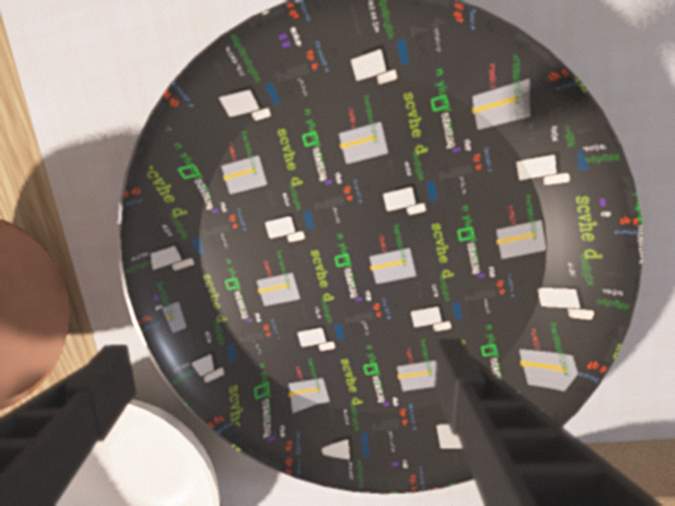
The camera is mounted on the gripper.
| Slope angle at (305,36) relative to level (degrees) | 45 |
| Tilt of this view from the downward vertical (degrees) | 17 |
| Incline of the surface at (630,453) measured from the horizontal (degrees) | 90 |
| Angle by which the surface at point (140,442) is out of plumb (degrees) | 90 |
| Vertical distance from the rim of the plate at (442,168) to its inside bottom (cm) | 2.5 |
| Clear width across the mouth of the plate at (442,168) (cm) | 20.2 |
